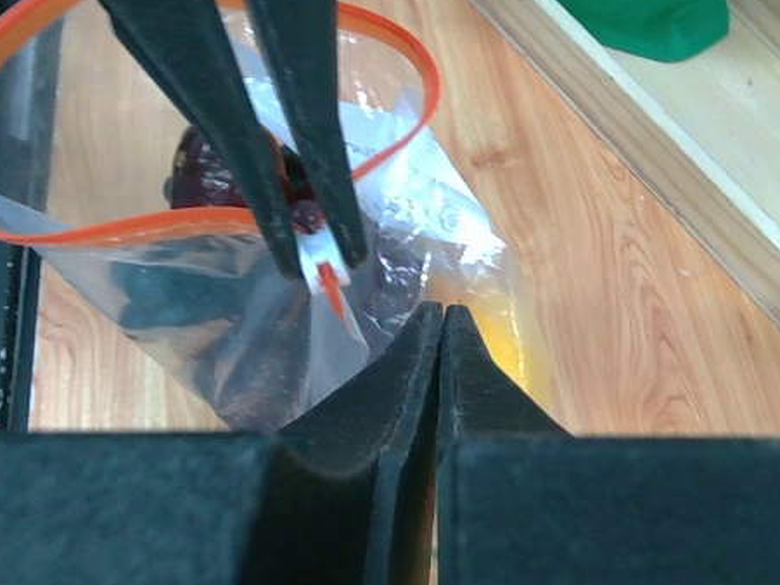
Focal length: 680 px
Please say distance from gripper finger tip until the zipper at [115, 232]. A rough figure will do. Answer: 9 cm
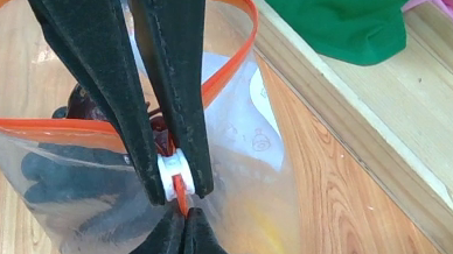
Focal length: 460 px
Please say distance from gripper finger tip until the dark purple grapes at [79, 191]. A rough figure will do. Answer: 7 cm
